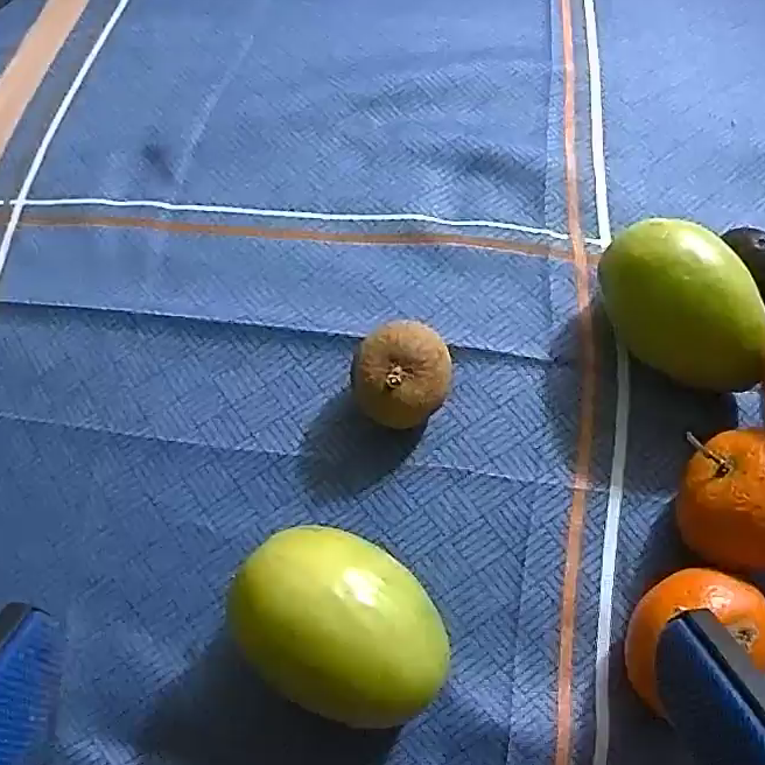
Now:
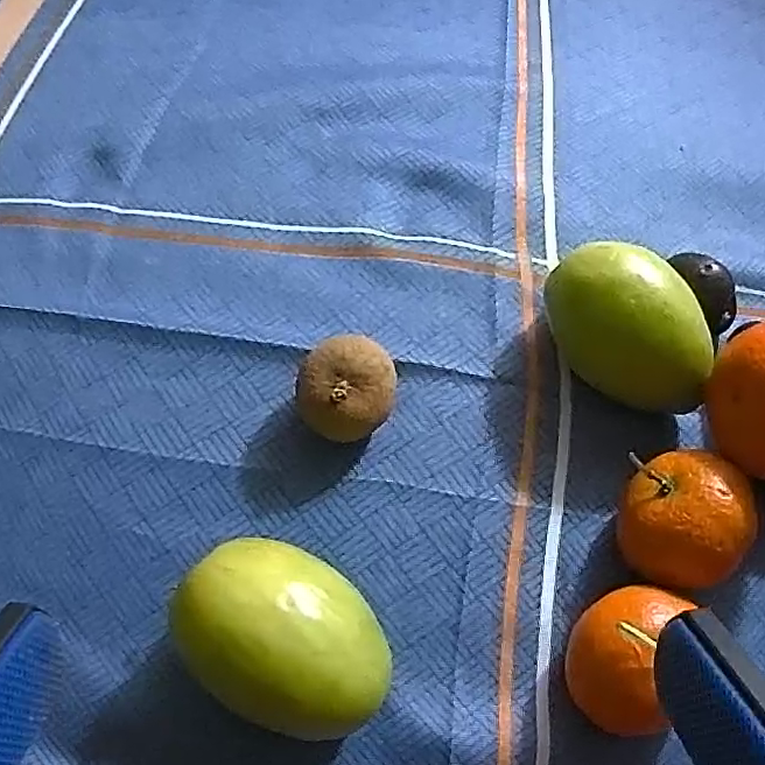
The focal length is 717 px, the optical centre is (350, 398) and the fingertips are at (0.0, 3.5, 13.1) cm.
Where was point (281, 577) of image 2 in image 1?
[337, 565]
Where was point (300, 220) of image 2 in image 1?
[352, 210]
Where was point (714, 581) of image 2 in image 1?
out of view
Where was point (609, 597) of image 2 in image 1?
[668, 581]
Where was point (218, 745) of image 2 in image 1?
[277, 735]
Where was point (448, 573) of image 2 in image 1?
[507, 558]
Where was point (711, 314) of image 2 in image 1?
out of view
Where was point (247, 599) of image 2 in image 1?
[303, 588]
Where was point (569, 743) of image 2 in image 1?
[628, 730]
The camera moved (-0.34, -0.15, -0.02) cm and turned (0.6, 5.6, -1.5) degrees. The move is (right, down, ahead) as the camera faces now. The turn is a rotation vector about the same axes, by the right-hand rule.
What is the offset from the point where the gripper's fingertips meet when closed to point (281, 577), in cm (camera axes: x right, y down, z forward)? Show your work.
In image 1: (337, 565)
Lens distortion: too large to triangulate
Estimated depth: about 14.6 cm
Right of the camera = (x - centre x) * depth / focal length = (281 - 350) * 14.6 / 717 = -1.4 cm
Down from the camera = (y - centre y) * depth / focal length = (577 - 398) * 14.6 / 717 = 3.6 cm
Offset = (right, down, depth) - fingertips = (-1.4, 3.6, 14.6) - (0.0, 3.5, 13.1) = (-1.4, 0.1, 1.5) cm
Between the fingers? maybe
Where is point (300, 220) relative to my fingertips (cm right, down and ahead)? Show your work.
In image 1: (352, 210)
Lens distortion: too large to triangulate
Estimated depth: about 21.8 cm
Right of the camera = (x - centre x) * depth / focal length = (300 - 350) * 21.8 / 717 = -1.5 cm
Down from the camera = (y - centre y) * depth / focal length = (220 - 398) * 21.8 / 717 = -5.4 cm
Offset = (right, down, depth) - fingertips = (-1.5, -5.4, 21.8) - (0.0, 3.5, 13.1) = (-1.5, -8.9, 8.7) cm
Between the fingers? no
